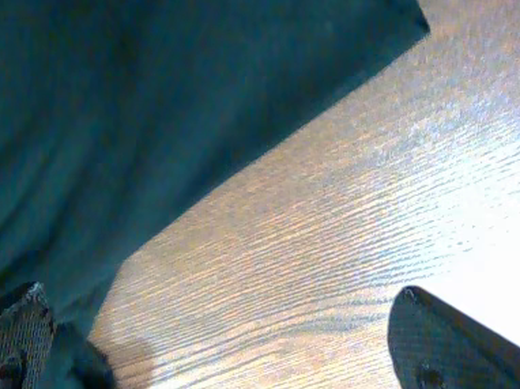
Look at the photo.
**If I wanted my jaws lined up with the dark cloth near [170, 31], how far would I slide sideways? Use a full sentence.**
The lateral move that lines the hand up with the dark cloth near [170, 31] is 3.0 centimeters left.

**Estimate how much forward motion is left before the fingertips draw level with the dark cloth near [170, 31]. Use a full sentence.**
The forward offset of the dark cloth near [170, 31] from the gripper's fingertips along the tool axis is 19.1 centimeters.

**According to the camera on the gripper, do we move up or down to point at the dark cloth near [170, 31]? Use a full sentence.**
For the jaws to point directly at the dark cloth near [170, 31], the camera frame direction is up.

